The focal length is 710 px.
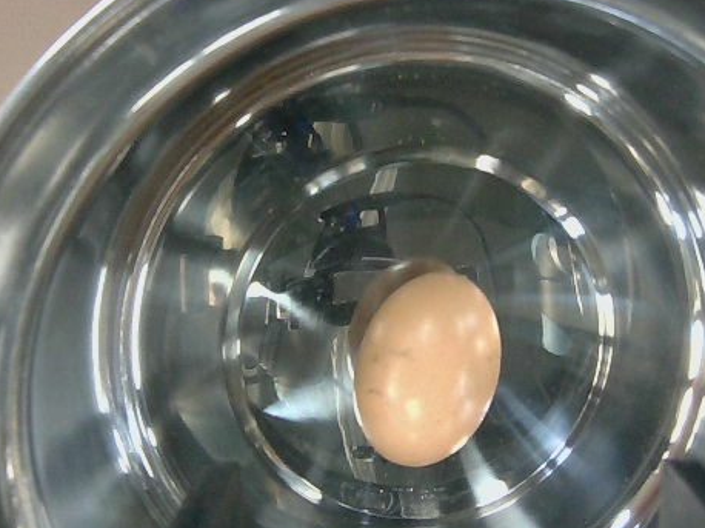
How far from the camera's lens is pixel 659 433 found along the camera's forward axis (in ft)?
0.781

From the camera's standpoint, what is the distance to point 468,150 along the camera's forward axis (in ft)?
0.760

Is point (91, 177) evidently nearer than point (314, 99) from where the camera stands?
Yes

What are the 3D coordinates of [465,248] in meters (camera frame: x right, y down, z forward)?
(0.039, -0.005, 0.243)

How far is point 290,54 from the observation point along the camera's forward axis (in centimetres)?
17.3

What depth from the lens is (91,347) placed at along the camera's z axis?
0.629 feet

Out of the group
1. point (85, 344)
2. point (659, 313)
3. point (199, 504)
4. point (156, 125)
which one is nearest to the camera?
point (199, 504)

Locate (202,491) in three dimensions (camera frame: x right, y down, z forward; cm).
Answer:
(-2.8, 4.2, 13.7)

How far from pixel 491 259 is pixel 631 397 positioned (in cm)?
6.8

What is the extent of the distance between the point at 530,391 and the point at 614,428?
32 millimetres

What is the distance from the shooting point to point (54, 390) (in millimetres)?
174

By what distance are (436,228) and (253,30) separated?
11.3 cm

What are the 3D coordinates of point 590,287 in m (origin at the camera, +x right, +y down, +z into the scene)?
(0.083, 0.008, 0.246)

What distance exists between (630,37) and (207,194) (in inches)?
4.92

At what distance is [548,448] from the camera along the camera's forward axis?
25.5 cm

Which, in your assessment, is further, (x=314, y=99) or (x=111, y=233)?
(x=314, y=99)

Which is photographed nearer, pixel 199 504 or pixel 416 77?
pixel 199 504

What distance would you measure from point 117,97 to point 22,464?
8.3 centimetres

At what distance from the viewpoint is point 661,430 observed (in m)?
0.238

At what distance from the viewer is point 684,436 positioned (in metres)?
0.232

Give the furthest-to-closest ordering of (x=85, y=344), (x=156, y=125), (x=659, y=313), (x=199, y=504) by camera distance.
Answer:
(x=659, y=313)
(x=85, y=344)
(x=156, y=125)
(x=199, y=504)

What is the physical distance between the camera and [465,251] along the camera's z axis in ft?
0.798

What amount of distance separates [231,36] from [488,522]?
0.191 metres
